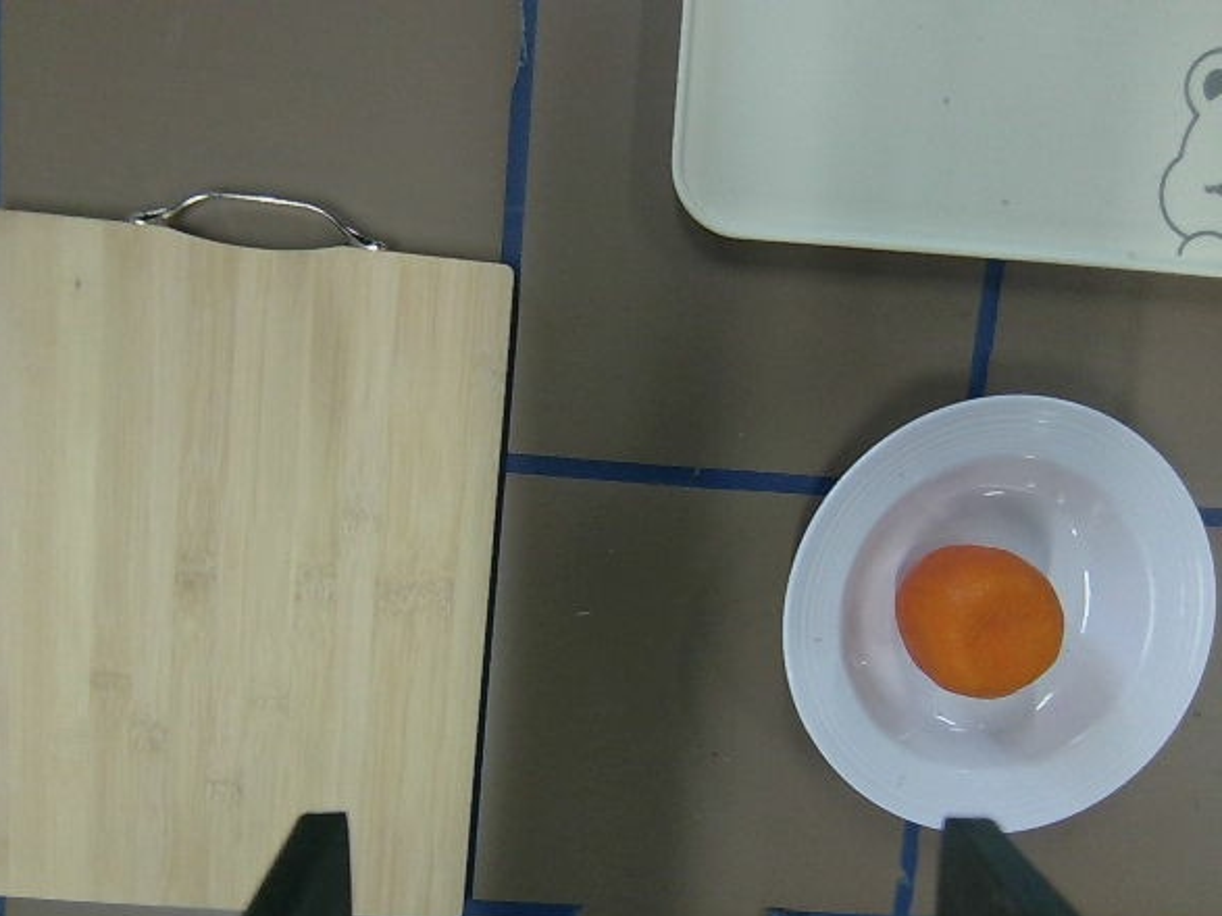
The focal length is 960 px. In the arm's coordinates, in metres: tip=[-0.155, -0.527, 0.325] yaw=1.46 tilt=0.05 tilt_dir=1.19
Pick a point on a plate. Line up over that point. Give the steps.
Plate: at (1039, 477)
Where the gripper would land: (557, 539)
Error right in the image ≈ 0.241 m
Error up in the image ≈ 0.029 m
Image right, in the arm's axes = (cos(yaw), sin(yaw)) = (cos(1.46), sin(1.46)) = (0.111, 0.994)
Image up, in the arm's axes = (-sin(yaw), cos(yaw)) = (-0.994, 0.111)
Move = error right * image right + error up * image up = 0.241 * (0.111, 0.994) + 0.029 * (-0.994, 0.111) = (-0.002, 0.243) m
Goal = tip + move = (-0.155, -0.527) + (-0.002, 0.243) = (-0.157, -0.284) m
Distance to move = sqrt((-0.002)^2 + 0.243^2) = 0.243 m
Lined up before the move (within 0.02 m)? 0.243 >= 0.02, so no
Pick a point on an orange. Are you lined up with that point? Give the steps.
Orange: at (979, 613)
Where the gripper would land: (557, 539)
Error right in the image ≈ 0.193 m
Error up in the image ≈ -0.030 m
Image right, in the arm's axes = (cos(yaw), sin(yaw)) = (cos(1.46), sin(1.46)) = (0.111, 0.994)
Image up, in the arm's axes = (-sin(yaw), cos(yaw)) = (-0.994, 0.111)
Move = error right * image right + error up * image up = 0.193 * (0.111, 0.994) + (-0.030) * (-0.994, 0.111) = (0.051, 0.189) m
Goal = tip + move = (-0.155, -0.527) + (0.051, 0.189) = (-0.104, -0.338) m
Distance to move = sqrt(0.051^2 + 0.189^2) = 0.196 m
Lined up (within 0.02 m)? 0.196 >= 0.02, so no
